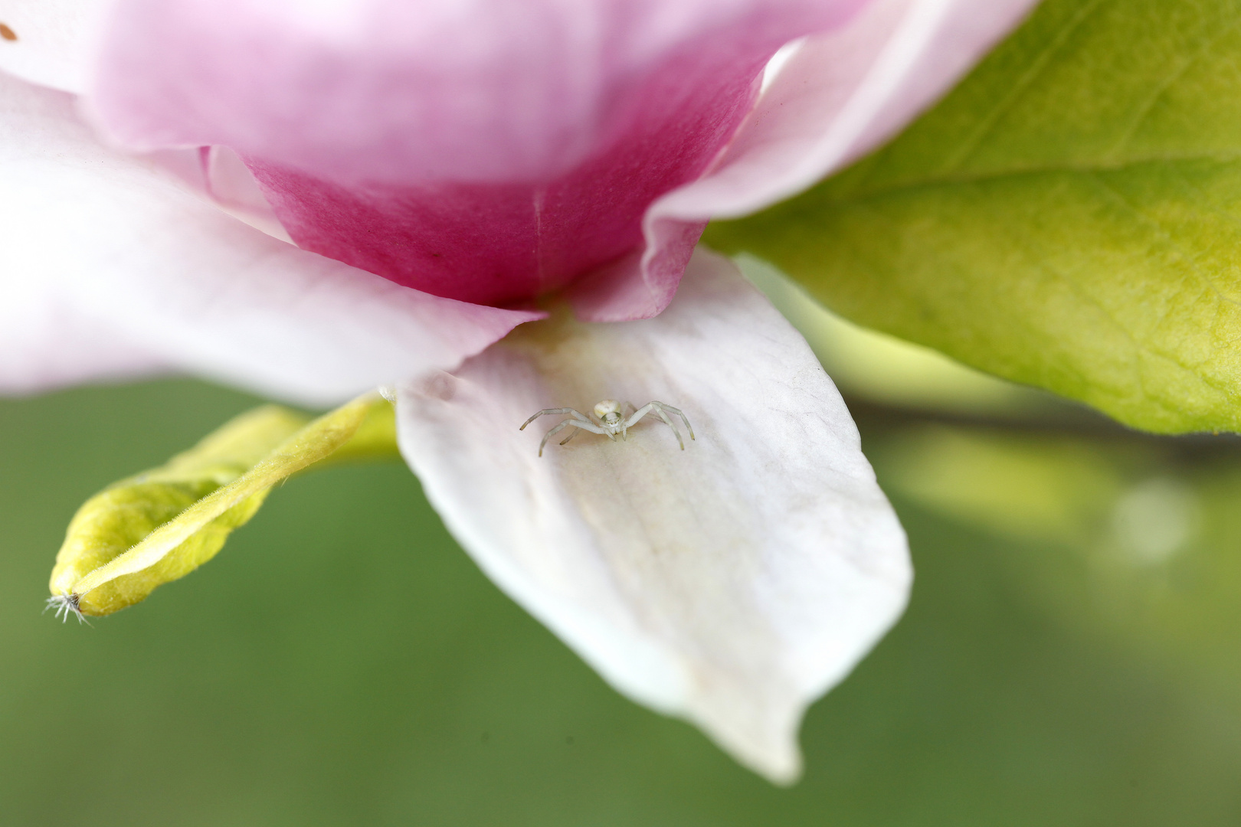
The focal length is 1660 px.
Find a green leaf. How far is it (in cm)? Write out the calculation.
Position in the image: (201, 501)
Edge pixels: (50, 586), (382, 400)
Size in the image = √((382 − 50)² + (586 − 400)²) = 381 px
Physical size ≈ 3.7 cm
Depth = focal length × physical size ÷ size in the image = 1660 × 3.7 ÷ 381 = 16.1 cm
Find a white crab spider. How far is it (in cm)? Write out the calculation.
Position in the image: (610, 420)
Edge pixels: (518, 429), (688, 420)
Size in the image = √((688 − 518)² + (429 − 420)²) = 170 px
Physical size ≈ 1.5 cm
Depth = focal length × physical size ÷ size in the image = 1660 × 1.5 ÷ 170 = 14.6 cm
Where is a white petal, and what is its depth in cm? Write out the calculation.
Position in the image: (672, 522)
Edge pixels: (472, 358), (862, 652)
Size in the image = √((862 − 472)² + (652 − 358)²) = 488 px
Physical size ≈ 3.9 cm
Depth = focal length × physical size ÷ size in the image = 1660 × 3.9 ÷ 488 = 13.3 cm
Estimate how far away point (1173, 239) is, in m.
0.15
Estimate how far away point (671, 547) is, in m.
0.13
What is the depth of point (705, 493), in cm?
14.0
